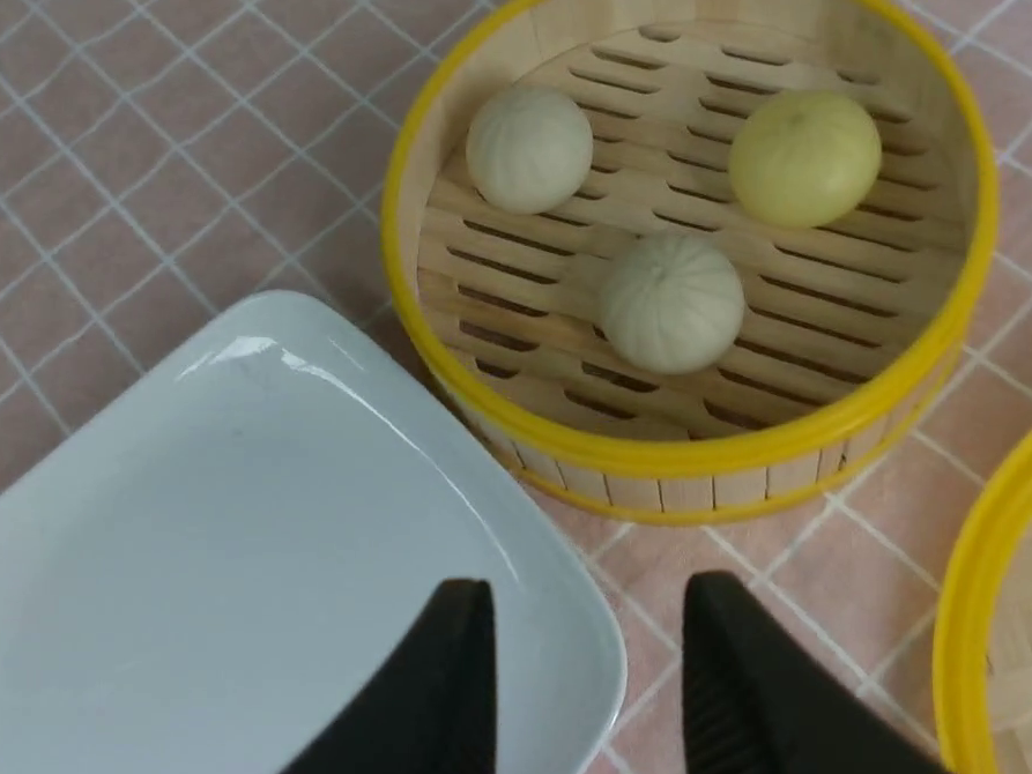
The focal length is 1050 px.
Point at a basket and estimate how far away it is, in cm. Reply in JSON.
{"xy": [673, 34], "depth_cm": 45.8}
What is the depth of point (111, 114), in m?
0.54
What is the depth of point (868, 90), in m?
0.42
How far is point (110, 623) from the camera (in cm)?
41.4
